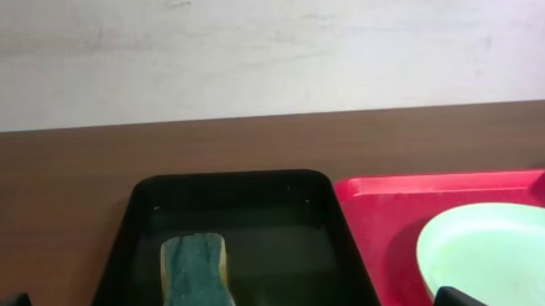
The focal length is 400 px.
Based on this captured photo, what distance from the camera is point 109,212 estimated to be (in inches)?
15.95

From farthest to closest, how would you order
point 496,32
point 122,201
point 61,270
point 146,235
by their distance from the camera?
1. point 496,32
2. point 122,201
3. point 146,235
4. point 61,270

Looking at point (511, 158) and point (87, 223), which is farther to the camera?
point (511, 158)

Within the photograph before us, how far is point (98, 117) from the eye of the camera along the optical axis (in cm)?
60.0

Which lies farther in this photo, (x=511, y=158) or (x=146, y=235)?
(x=511, y=158)

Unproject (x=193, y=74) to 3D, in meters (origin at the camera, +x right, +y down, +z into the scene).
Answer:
(-0.118, -0.116, 0.590)

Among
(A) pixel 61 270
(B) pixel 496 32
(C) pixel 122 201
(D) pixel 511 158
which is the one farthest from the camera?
(B) pixel 496 32

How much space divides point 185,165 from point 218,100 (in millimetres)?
156

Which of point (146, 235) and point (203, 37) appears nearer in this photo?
point (146, 235)

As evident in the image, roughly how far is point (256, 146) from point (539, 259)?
327 mm

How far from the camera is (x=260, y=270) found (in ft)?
1.078

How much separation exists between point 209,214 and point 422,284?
7.86 inches

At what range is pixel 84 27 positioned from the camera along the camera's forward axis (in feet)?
1.770

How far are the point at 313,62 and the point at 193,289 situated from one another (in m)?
0.420

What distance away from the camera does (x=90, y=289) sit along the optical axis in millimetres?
311

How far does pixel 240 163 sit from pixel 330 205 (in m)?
0.163

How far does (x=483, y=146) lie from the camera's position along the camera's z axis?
54.3cm

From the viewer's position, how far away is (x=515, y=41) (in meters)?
0.635

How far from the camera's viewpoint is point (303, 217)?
0.393 metres

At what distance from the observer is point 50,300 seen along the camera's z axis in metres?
0.299

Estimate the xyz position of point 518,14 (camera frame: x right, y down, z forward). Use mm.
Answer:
(352, -200, 617)

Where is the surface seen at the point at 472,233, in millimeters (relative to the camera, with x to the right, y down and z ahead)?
(178, 73, 372)

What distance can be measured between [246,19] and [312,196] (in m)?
0.291
